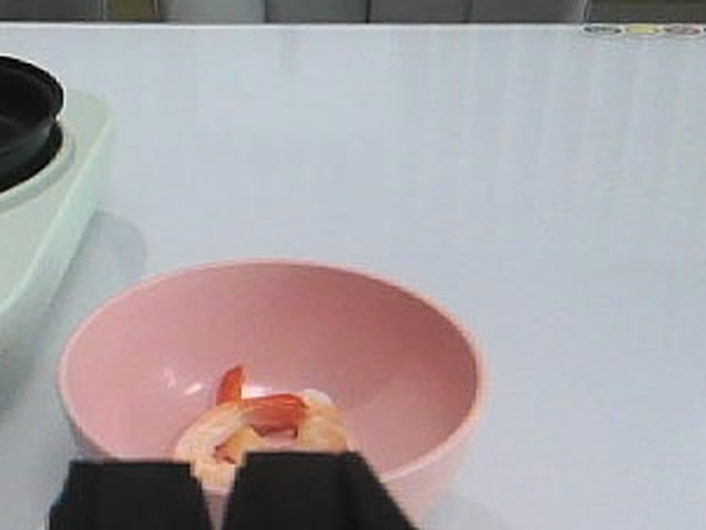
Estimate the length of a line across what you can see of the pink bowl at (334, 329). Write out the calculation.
True size ≈ 12.8 cm
Edges: (73, 333), (476, 412)
Apparent size = √((476 − 73)² + (412 − 333)²) = 411 px
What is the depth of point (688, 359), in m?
0.46
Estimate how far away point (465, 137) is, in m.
0.67
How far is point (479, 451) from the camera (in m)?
0.41
